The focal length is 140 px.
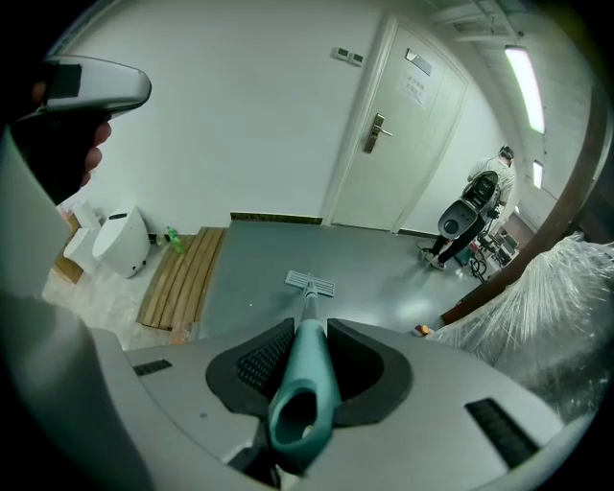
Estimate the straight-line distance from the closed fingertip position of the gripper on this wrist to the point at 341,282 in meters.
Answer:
1.158

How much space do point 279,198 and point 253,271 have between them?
761 millimetres

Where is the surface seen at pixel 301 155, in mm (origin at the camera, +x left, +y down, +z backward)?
(71, -791, -1137)

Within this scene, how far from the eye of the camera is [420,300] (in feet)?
4.026

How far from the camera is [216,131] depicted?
0.853 meters

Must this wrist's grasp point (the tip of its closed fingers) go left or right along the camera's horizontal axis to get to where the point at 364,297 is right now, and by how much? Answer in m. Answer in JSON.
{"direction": "right", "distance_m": 0.462}

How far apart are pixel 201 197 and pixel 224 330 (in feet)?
4.080

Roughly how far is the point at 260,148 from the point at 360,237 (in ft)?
4.661

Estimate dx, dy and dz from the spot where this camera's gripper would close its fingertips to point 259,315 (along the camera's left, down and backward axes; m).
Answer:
(0.324, 0.401, -0.768)

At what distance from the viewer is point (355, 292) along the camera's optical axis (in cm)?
116.0

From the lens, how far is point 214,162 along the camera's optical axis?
1.022 metres

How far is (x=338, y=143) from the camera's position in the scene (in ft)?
3.594

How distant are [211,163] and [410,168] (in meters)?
2.000

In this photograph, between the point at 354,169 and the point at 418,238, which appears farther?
the point at 418,238

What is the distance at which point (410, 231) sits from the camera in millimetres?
2032

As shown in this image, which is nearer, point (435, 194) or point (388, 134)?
point (388, 134)

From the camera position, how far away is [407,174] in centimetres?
136.6

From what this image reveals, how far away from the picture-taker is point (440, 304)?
1233 millimetres

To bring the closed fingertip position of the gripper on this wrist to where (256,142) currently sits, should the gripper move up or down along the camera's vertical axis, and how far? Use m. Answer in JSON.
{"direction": "up", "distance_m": 0.902}

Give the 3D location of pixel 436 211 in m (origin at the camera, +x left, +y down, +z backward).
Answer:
(-1.998, -0.560, -1.823)

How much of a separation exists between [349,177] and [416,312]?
146.9 cm

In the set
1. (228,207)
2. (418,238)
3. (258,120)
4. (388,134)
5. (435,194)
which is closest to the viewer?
(258,120)

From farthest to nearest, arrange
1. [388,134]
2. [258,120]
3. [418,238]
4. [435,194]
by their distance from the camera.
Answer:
[418,238] → [435,194] → [388,134] → [258,120]

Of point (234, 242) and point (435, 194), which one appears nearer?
point (234, 242)

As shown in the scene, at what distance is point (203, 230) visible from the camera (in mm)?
1432

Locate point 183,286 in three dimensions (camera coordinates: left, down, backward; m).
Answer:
(1.051, 0.328, -0.965)

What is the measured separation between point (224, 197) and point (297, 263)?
970 millimetres
